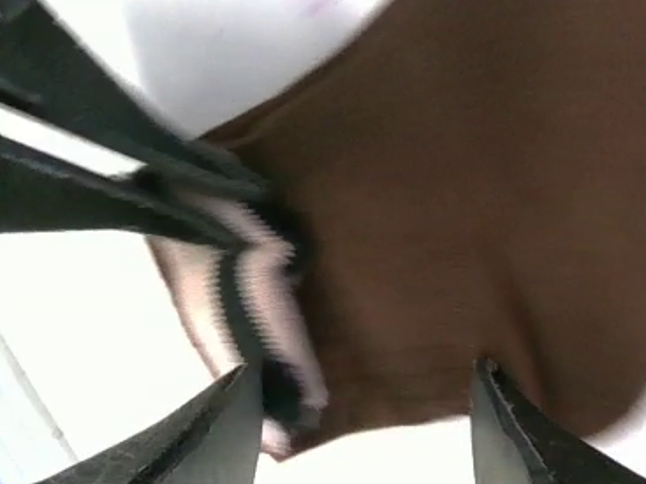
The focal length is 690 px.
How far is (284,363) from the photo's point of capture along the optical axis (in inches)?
6.68

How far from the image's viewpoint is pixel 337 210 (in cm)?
16.3

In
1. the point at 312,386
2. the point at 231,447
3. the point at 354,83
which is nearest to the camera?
the point at 231,447

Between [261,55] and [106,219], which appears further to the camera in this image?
[261,55]

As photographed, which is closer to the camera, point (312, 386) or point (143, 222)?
point (143, 222)

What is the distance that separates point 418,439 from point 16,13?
0.435 ft

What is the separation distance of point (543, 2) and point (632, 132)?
28 mm

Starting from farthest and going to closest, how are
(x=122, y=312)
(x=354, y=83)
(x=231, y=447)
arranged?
(x=122, y=312)
(x=354, y=83)
(x=231, y=447)

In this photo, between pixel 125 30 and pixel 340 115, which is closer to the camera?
pixel 340 115

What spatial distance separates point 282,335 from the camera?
0.554ft

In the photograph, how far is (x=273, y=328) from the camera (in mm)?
168

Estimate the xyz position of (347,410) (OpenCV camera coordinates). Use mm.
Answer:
(7, 46, 186)

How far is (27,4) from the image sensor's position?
103 millimetres

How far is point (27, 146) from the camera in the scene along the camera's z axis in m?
0.113

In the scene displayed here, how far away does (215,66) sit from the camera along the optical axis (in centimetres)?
17.1

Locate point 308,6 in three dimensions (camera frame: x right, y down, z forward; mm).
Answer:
(-3, -50, 151)

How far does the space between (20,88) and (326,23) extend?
6.8cm

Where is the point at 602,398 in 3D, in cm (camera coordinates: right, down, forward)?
(6.1, 3.4, 14.4)

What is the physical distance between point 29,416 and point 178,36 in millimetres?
187

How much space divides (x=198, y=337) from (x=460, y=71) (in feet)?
0.301

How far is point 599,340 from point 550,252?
22 mm

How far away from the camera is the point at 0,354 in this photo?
11.00 inches

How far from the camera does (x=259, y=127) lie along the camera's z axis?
0.166 m
